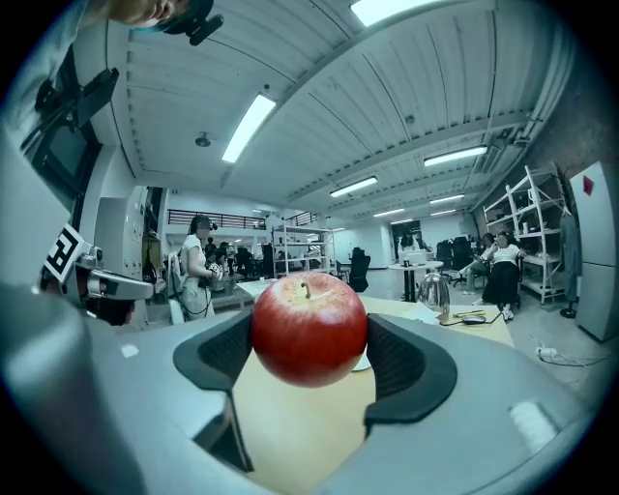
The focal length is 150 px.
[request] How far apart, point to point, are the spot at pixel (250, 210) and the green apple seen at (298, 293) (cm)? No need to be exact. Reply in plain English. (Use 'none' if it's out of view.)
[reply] none
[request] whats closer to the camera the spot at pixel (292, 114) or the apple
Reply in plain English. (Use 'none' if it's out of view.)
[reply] The apple, I think.
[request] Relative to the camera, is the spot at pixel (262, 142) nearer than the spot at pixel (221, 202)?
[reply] Yes.
